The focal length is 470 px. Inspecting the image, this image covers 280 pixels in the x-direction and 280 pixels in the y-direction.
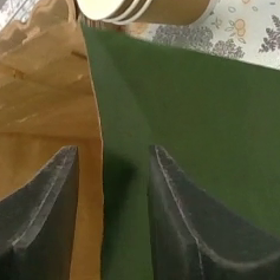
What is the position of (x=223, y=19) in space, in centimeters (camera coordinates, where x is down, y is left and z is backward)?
(-11.5, -8.0, -44.0)

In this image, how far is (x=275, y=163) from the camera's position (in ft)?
0.715

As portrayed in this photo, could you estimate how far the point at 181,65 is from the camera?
0.196 m

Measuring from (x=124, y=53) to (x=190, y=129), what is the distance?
4.0cm

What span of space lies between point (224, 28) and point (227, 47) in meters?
0.019

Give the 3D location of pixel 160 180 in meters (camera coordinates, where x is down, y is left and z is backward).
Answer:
(0.010, -0.005, -0.117)

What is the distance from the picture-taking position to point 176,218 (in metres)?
0.092

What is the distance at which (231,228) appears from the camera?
86 millimetres

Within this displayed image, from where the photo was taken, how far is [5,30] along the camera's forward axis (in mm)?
614

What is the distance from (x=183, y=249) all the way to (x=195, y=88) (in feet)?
0.415

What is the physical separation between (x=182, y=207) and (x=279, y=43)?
332 millimetres

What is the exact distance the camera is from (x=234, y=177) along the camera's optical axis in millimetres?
193

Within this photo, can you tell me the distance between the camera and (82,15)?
19.13 inches

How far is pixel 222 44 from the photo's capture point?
1.446ft

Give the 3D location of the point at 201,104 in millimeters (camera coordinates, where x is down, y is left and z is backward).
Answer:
(-15, -25, -195)

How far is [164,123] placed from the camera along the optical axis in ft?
0.577
